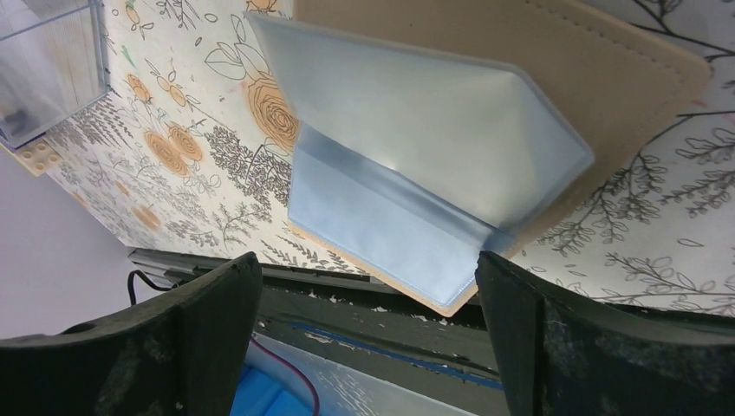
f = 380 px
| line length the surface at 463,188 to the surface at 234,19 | 11 cm |
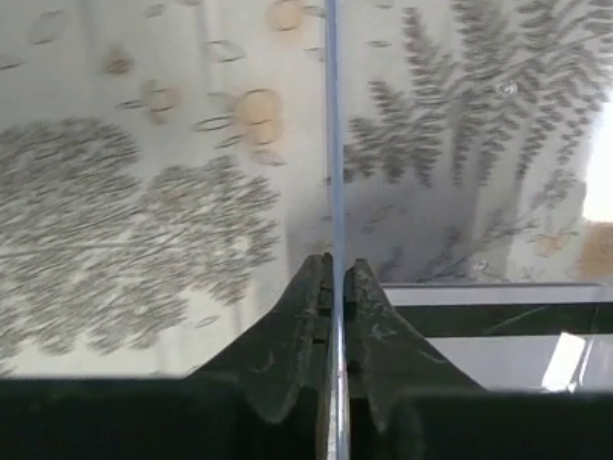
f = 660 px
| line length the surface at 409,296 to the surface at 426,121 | 7 cm |
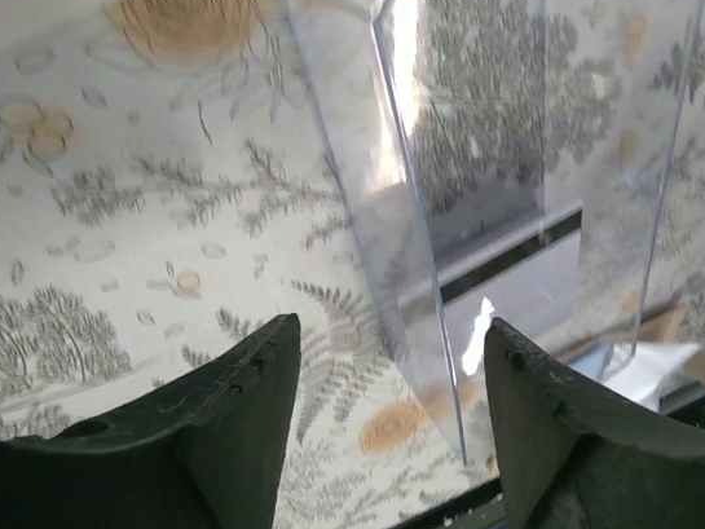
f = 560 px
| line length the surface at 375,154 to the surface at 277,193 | 4 cm |
